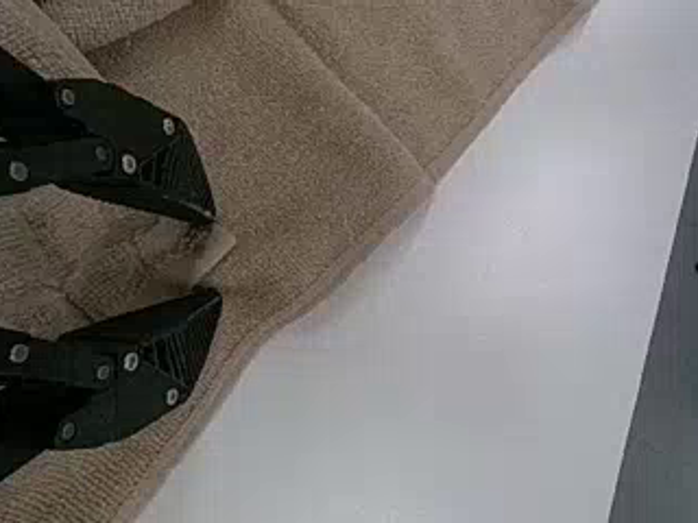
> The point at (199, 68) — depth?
8.0 inches
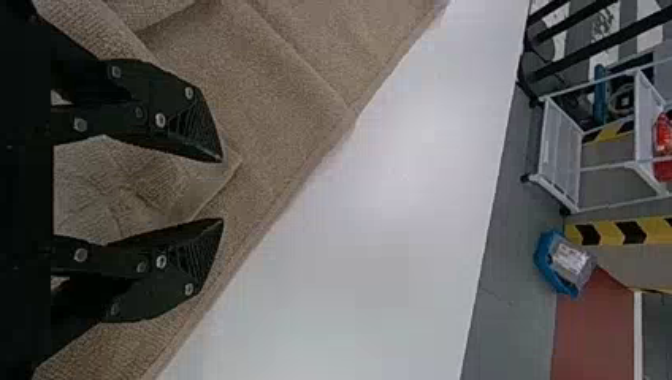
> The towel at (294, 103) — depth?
9.9 inches
